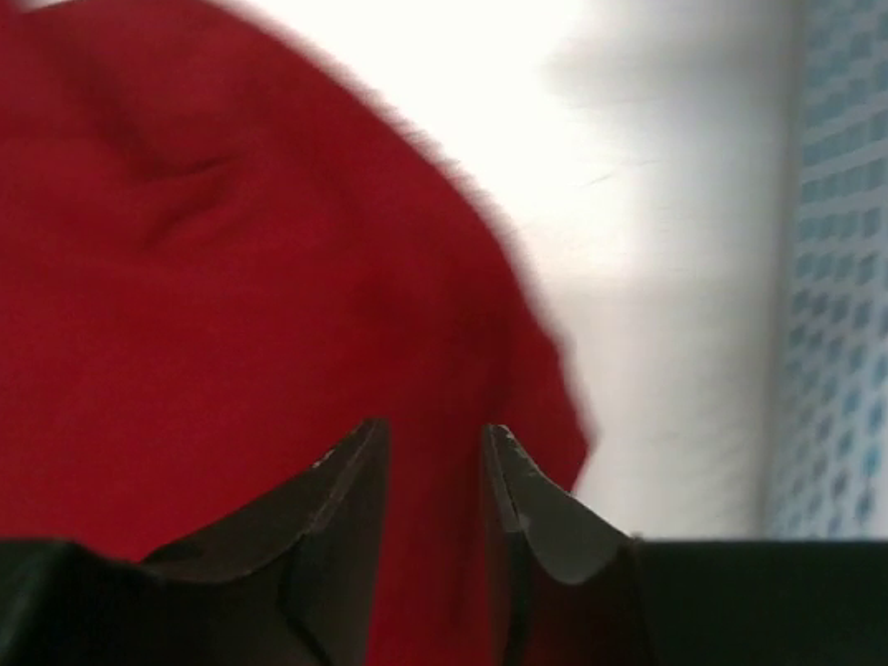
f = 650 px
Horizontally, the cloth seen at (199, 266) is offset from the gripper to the left.
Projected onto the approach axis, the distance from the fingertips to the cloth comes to 60 mm.
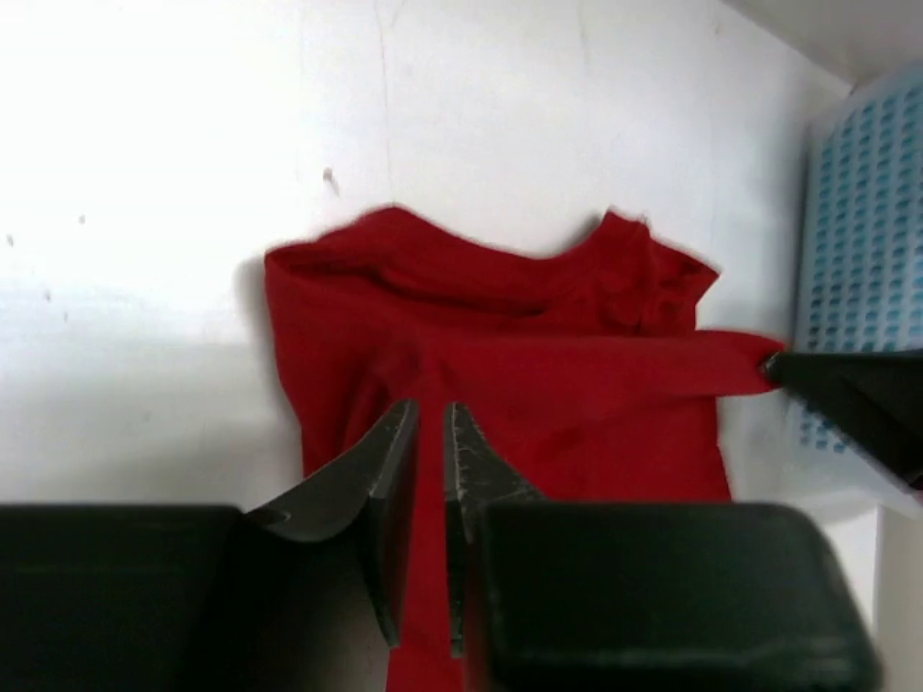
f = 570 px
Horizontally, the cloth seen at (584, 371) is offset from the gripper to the right.
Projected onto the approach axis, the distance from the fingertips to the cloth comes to 84 mm.
